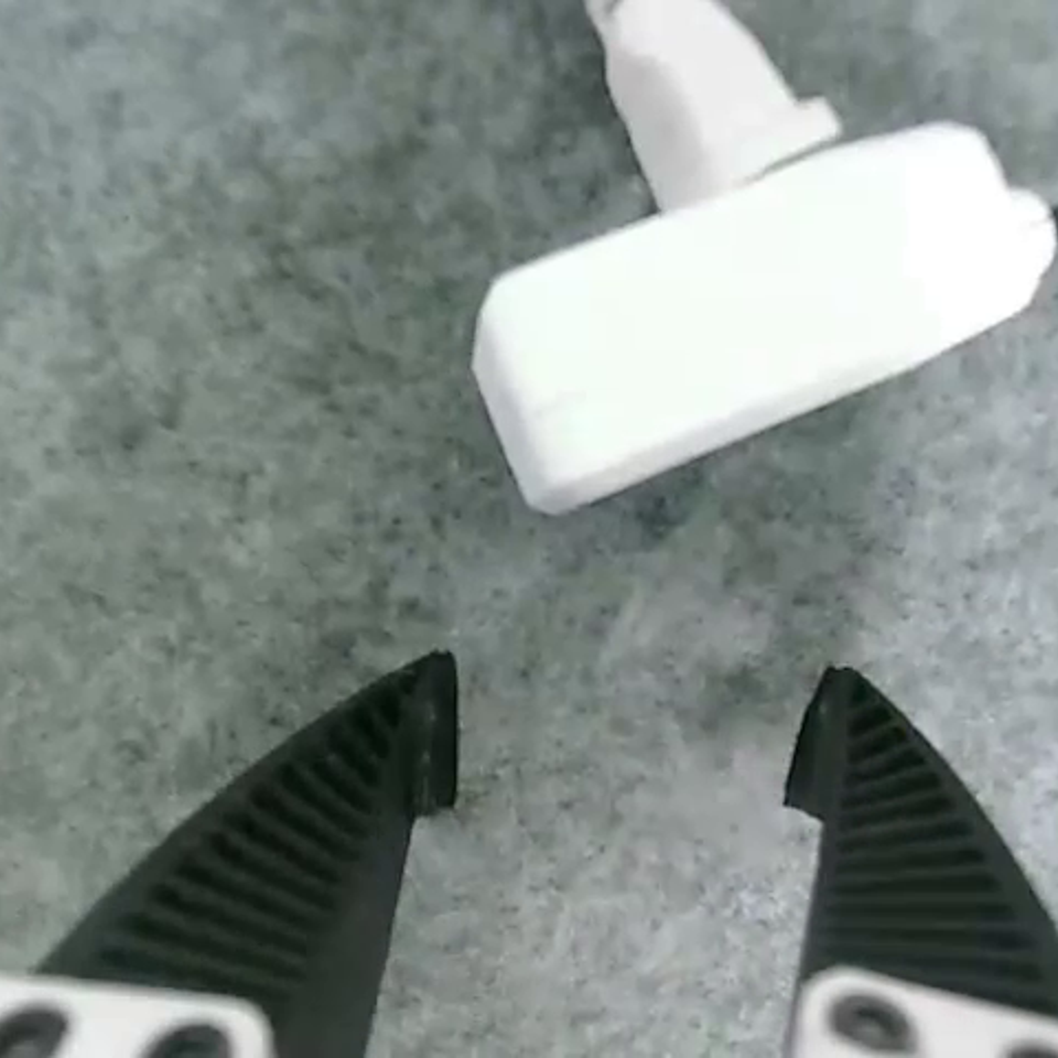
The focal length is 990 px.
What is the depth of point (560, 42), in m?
0.111
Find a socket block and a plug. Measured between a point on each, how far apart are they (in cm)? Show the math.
Socket block: at (761, 307), depth ≈ 8.6 cm
Plug: at (695, 78), depth ≈ 9.5 cm
Difference in the image plane ≈ 2.4 cm
Depth difference = 9.5 - 8.6 = 0.9 cm
Distance = sqrt(difference in the image plane^2 + depth difference^2) = sqrt(2.4^2 + 0.9^2) = 2.6 cm
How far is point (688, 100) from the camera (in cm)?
9.5
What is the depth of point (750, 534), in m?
0.126
